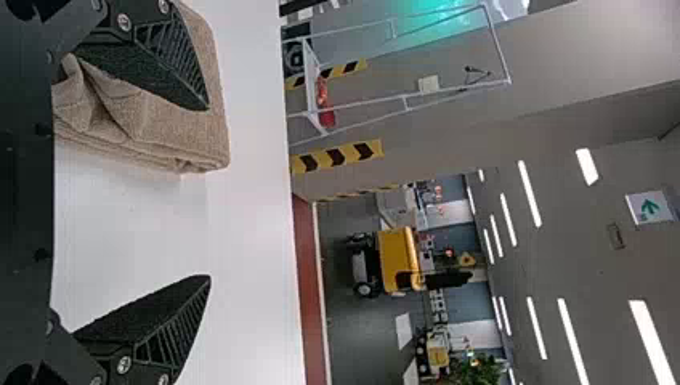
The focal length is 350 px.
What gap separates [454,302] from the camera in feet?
43.78

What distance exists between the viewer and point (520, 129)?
2.15m

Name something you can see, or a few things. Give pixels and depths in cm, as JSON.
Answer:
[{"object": "towel", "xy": [161, 133], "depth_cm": 29.8}]

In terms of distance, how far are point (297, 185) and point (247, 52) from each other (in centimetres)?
208.0

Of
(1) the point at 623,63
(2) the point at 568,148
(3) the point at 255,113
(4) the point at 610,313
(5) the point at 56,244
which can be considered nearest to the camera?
(5) the point at 56,244

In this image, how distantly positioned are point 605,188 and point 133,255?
163.86 inches

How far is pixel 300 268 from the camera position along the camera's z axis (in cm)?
274.2

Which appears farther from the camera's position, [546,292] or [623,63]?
[546,292]

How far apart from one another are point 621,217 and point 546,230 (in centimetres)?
246.3

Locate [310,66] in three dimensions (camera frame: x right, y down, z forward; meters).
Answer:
(-0.217, -0.774, 2.160)

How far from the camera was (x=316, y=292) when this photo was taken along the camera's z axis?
115.72 inches

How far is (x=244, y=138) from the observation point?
0.53m

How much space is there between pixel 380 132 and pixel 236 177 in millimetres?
1821

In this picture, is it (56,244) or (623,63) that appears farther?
(623,63)

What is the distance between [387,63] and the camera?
2.37m

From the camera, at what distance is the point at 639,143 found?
275.6 cm

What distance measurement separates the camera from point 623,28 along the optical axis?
196.2cm

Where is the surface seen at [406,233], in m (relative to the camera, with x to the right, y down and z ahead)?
(0.716, 0.495, 4.076)
